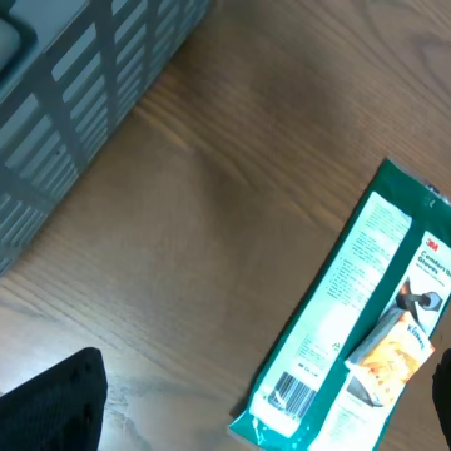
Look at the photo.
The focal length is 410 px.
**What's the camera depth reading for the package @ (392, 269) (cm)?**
roughly 40.3 centimeters

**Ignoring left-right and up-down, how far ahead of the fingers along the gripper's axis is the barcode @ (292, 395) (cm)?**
roughly 18.7 centimeters

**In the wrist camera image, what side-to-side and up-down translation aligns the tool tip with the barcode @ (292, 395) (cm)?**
right by 1.8 centimeters; down by 22.1 centimeters

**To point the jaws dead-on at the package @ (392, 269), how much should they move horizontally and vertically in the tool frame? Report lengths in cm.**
right by 11.9 centimeters; down by 14.4 centimeters

